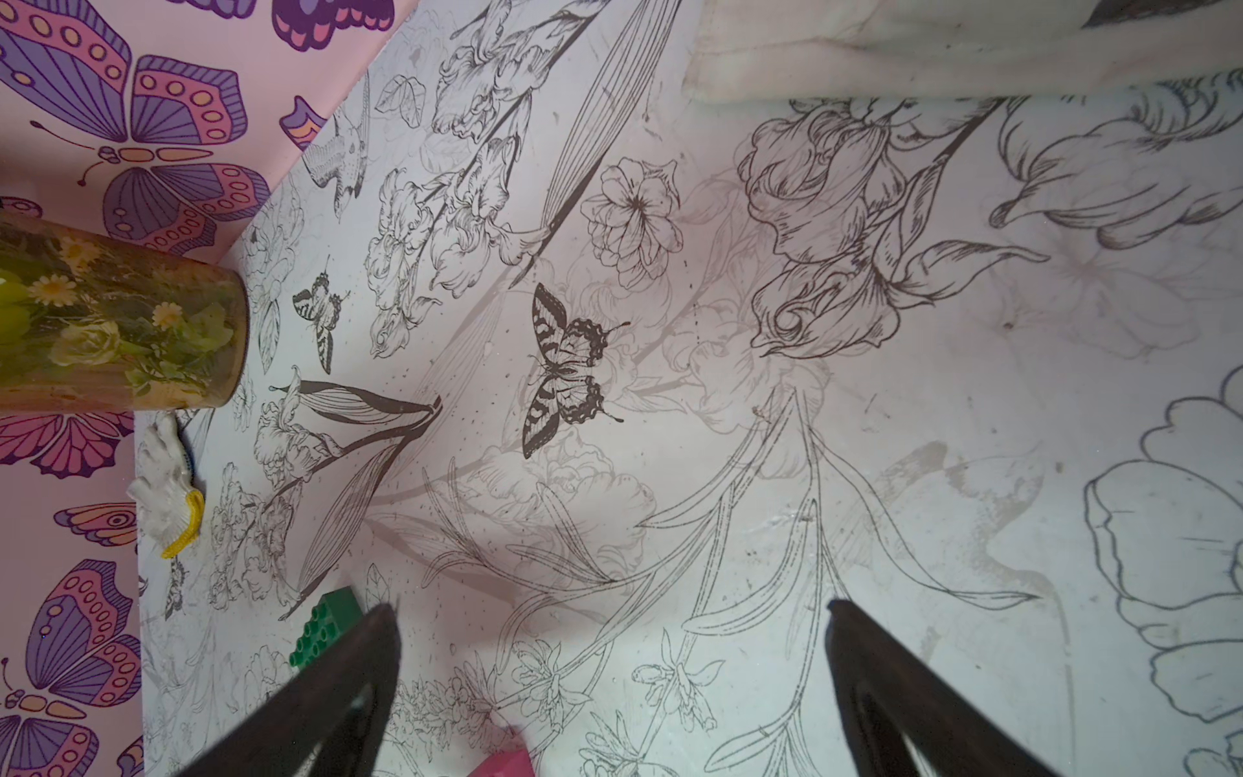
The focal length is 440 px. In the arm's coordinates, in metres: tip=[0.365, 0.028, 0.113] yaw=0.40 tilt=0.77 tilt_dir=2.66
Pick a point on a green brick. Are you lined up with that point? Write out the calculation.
Green brick: pixel (338, 610)
Spot straight below the gripper: (744, 534)
Gap right in the picture ≈ -0.287 m
Gap up in the picture ≈ -0.082 m
Picture right, in the arm's axes = (cos(yaw), sin(yaw)) = (cos(0.40), sin(0.40)) = (0.921, 0.389)
Picture up, in the arm's axes = (-sin(yaw), cos(yaw)) = (-0.389, 0.921)
Move = gap right * picture right + gap up * picture up = -0.287 * (0.921, 0.389) + (-0.082) * (-0.389, 0.921) = (-0.232, -0.187) m
Goal = tip + move = (0.365, 0.028) + (-0.232, -0.187) = (0.133, -0.159) m
Length of the move = sqrt((-0.232)^2 + (-0.187)^2) = 0.298 m
Lined up (within 0.02 m)? 0.298 >= 0.02, so no
